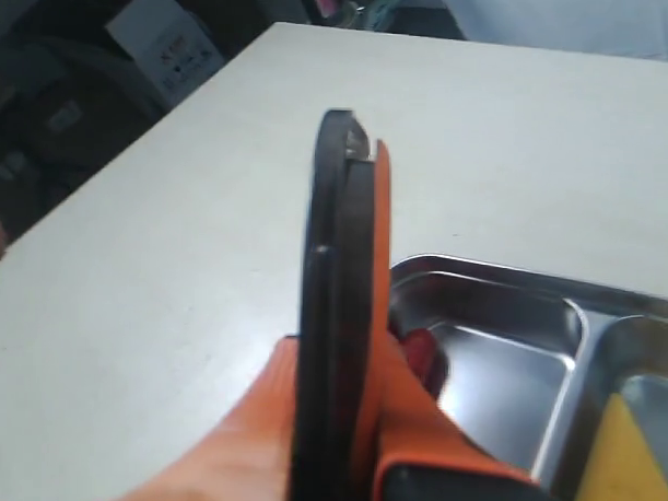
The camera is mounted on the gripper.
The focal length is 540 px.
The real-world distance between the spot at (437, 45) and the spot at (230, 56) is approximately 116 centimeters.
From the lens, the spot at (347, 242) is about 8 centimeters away.
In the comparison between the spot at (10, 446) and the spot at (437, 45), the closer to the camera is the spot at (10, 446).
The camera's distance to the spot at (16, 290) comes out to 67 centimeters.
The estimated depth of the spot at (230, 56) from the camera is 164 centimeters.
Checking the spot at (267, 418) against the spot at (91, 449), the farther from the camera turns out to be the spot at (91, 449).
